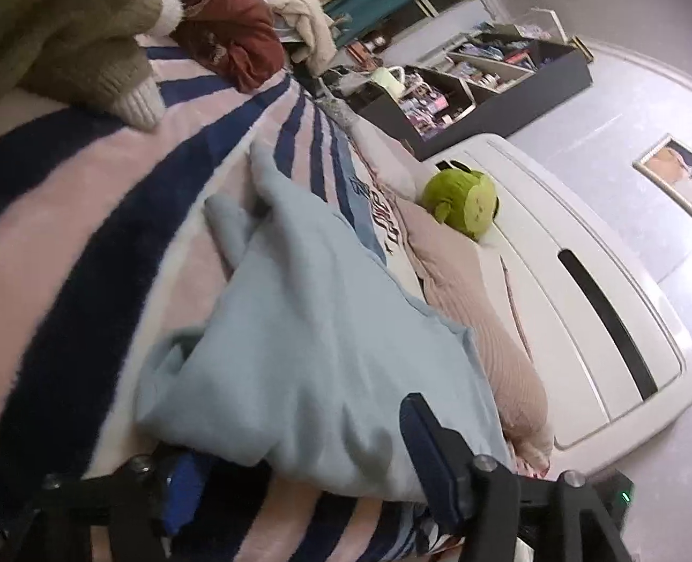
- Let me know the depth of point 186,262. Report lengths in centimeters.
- Looks like 14.1 centimeters.
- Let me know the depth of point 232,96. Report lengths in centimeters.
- Looks like 39.1 centimeters.
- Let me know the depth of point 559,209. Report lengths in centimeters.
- Looks like 97.3 centimeters.
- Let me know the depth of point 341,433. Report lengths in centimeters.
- Looks like 12.1 centimeters.
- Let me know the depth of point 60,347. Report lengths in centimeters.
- Looks like 7.1 centimeters.
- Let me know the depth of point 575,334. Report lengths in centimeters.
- Looks like 72.0 centimeters.
